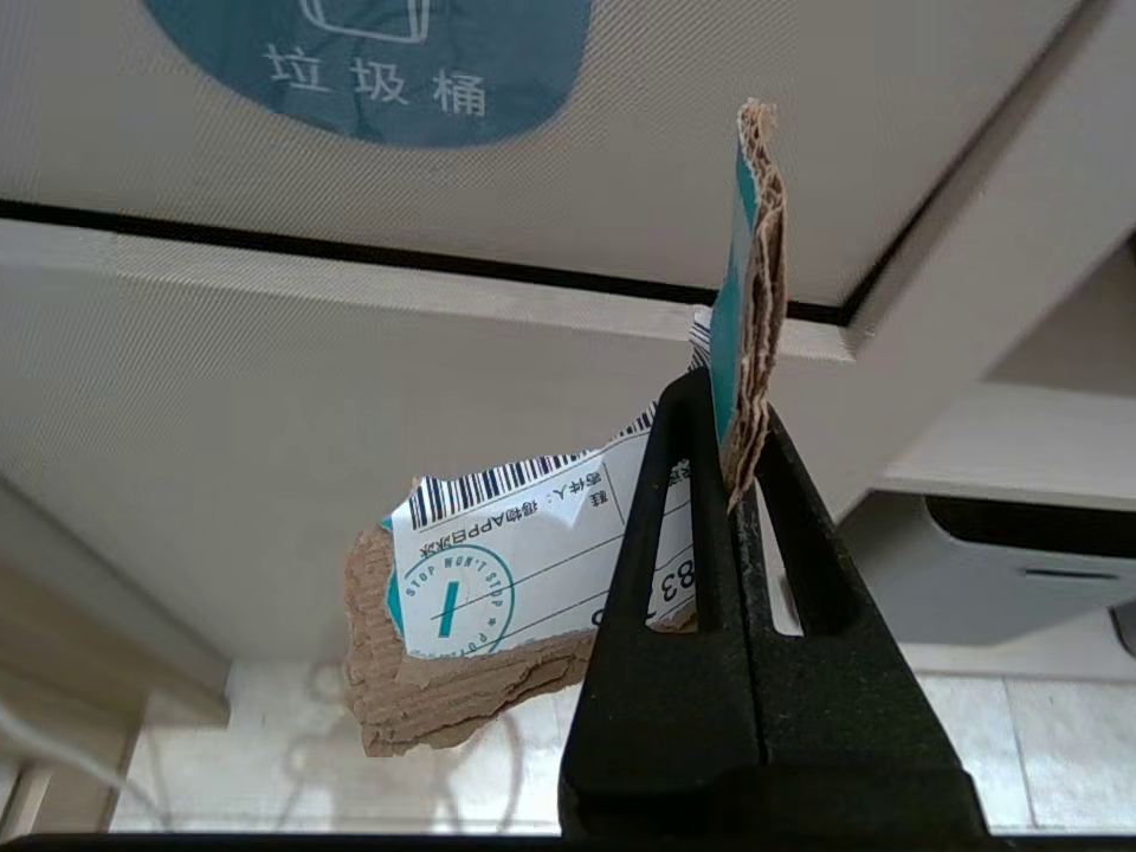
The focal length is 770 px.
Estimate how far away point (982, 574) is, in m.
0.562
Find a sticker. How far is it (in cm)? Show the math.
Position in the image: (402, 72)
Endpoints: (210, 73), (576, 73)
Apparent size = 576 - 210 = 366 px
Real size ≈ 8.8 cm
Depth = focal length · real size / apparent size = 770 · 8.8 / 366 = 18.5 cm
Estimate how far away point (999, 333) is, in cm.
26.1
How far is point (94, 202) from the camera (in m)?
0.227
